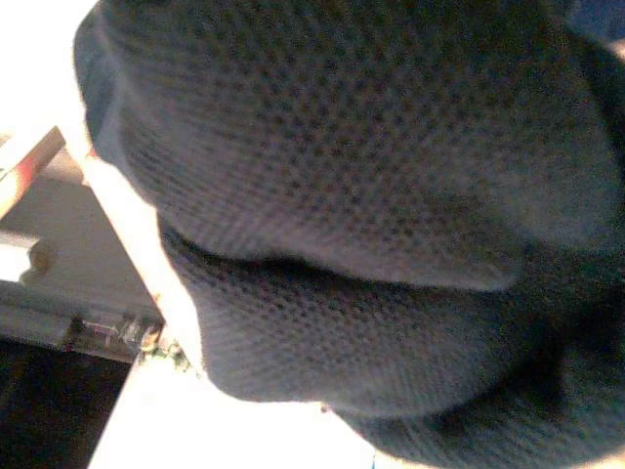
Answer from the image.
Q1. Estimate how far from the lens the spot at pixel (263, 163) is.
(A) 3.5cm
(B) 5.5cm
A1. B

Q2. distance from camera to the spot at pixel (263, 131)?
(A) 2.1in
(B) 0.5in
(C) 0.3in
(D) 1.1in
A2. A

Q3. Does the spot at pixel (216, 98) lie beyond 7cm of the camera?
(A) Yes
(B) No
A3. B

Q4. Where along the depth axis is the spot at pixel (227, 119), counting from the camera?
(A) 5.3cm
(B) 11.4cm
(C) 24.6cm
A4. A

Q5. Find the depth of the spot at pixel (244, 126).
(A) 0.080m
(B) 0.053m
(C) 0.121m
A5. B

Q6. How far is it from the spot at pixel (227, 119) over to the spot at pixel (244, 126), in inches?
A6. 0.1in

